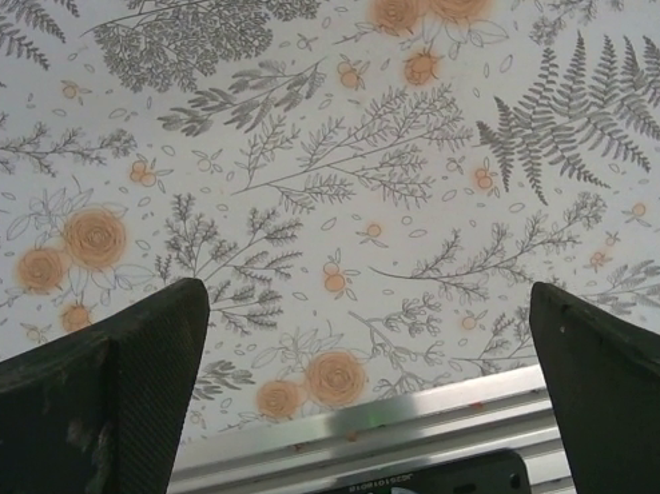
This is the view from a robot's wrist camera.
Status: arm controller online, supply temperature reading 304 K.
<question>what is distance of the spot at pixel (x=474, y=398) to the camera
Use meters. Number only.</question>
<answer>0.357</answer>
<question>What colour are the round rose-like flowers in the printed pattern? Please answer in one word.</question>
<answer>Orange</answer>
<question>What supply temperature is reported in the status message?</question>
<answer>The reported supply temperature is 304 K.</answer>
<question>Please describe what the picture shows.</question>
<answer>The picture shows a pale surface printed with grey ferns, sprigs and orange flowers, with a silvery metallic strip along the lower edge and two dark gripper fingers at the sides.</answer>
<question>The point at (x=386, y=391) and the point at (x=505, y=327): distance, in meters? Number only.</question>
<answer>0.091</answer>
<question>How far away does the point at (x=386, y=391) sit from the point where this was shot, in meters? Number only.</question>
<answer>0.357</answer>
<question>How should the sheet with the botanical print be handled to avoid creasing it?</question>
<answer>Hold it flat and lift gently.</answer>
